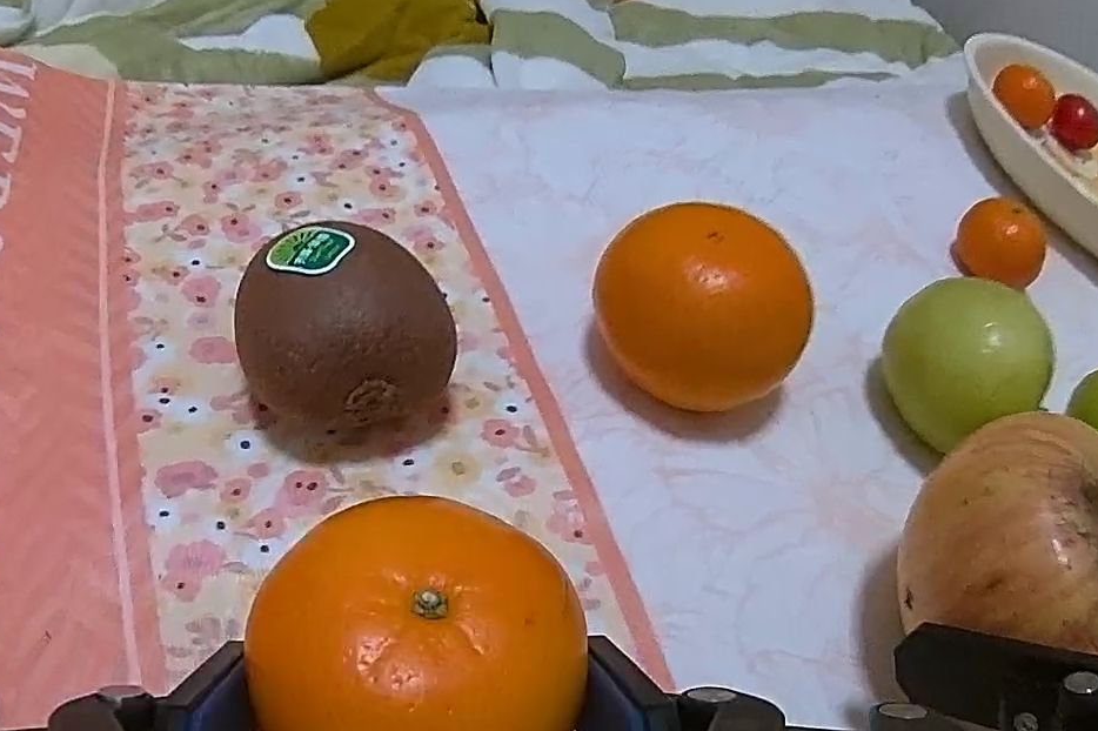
> The kiwi is the target. Does the large orange at (415,645) need to go farther from the camera or closer to it to reach it? Select one.
1: farther
2: closer
1
> Tell me whether the large orange at (415,645) has to head closer to the camera or farther from the camera to reach the bowl at (1042,168).
1: farther
2: closer
1
> To land on the kiwi, should the bowl at (1042,168) move up or down on screen?
1: up
2: down
2
> Compared with 5 inches, is the kiwi wider?
1: No
2: Yes
1
> To end up at the kiwi, should the bowl at (1042,168) be nudged left or right?
1: left
2: right
1
> left or right: which way does the bowl at (1042,168) go to reach the large orange at (415,645)?
1: right
2: left
2
